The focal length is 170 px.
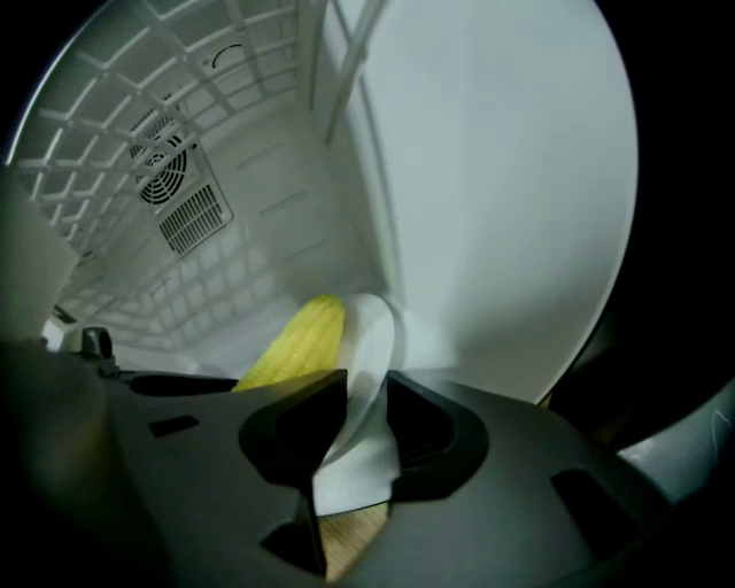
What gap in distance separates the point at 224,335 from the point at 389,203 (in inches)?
10.68

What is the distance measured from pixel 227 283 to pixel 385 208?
208 mm

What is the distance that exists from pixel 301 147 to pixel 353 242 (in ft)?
0.396

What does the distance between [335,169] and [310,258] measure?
10.3 cm

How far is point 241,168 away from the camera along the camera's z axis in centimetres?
13.7

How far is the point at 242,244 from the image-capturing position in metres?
0.171

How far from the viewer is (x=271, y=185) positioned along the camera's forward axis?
0.507 feet

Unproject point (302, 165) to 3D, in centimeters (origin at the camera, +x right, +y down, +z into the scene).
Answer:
(-6.8, -13.1, 15.3)

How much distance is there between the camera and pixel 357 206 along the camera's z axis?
0.145m

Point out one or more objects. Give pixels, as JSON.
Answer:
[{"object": "white side wall", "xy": [495, 196]}, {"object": "corn", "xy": [292, 346]}]

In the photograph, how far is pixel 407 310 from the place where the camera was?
0.147 meters

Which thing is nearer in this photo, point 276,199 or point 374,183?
point 374,183

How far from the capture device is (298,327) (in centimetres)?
12.6

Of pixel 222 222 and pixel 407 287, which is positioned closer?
pixel 407 287

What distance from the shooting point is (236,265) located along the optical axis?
17.8 centimetres

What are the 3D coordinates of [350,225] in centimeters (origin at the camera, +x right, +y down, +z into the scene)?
(-2.0, -7.5, 19.4)

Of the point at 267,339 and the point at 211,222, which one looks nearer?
the point at 211,222

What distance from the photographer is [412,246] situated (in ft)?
0.300
